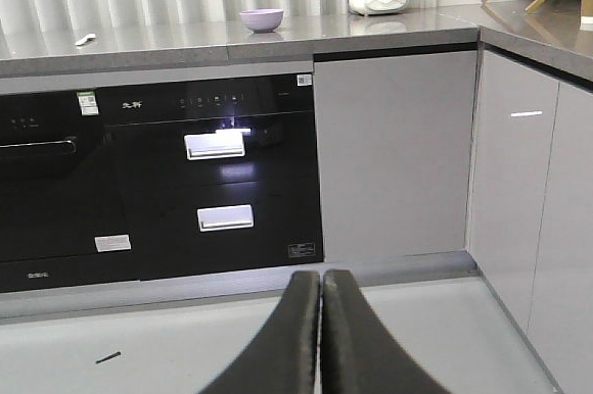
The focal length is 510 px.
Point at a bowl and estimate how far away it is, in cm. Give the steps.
Pixel: (260, 20)
Edges: (241, 20), (280, 20)
Size in the image = 280 - 241 = 39 px
Real size ~ 11.4 cm
Distance from the camera = focal length * real size / size in the image = 510 * 11.4 / 39 = 149.1 cm
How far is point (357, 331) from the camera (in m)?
0.088
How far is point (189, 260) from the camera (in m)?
1.603
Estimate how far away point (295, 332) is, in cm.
8.3
